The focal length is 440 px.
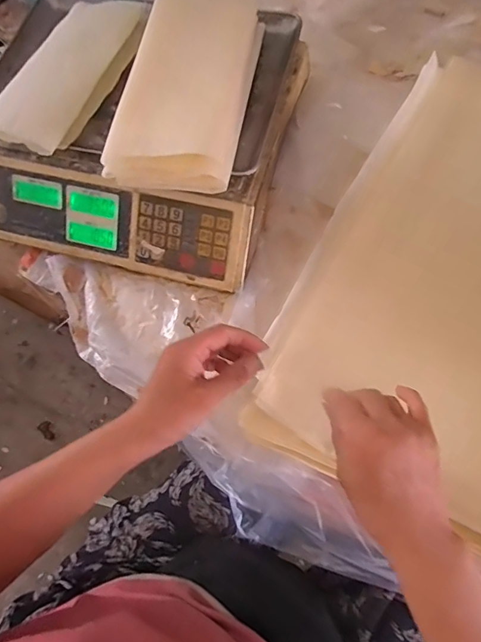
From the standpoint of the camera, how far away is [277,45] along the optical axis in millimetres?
492

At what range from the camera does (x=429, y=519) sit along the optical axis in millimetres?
289

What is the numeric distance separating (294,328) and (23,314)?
2.675ft

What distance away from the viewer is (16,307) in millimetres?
1038

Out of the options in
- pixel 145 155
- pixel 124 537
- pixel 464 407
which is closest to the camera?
pixel 145 155

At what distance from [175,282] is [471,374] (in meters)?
0.336

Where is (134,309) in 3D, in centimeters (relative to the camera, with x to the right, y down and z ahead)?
(-12.1, -1.4, 50.2)

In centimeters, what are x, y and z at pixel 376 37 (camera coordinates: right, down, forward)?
(19.6, -40.7, 61.3)

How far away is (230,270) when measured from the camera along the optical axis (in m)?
0.475

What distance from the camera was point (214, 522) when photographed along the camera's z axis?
477 millimetres

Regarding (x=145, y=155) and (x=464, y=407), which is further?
(x=464, y=407)

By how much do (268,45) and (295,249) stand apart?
23.7 centimetres

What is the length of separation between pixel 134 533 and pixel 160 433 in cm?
21.5

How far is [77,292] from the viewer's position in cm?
53.0

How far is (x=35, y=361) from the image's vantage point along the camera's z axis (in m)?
1.021

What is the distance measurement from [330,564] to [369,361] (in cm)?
21.7

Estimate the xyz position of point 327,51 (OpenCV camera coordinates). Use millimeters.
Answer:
(120, -373, 593)

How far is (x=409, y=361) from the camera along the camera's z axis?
0.467m

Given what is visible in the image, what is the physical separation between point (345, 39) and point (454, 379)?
496 millimetres

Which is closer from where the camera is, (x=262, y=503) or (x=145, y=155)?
(x=145, y=155)

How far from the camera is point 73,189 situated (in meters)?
0.494

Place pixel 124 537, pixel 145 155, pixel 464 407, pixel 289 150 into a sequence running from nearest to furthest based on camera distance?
1. pixel 145 155
2. pixel 464 407
3. pixel 124 537
4. pixel 289 150

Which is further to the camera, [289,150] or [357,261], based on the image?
[289,150]
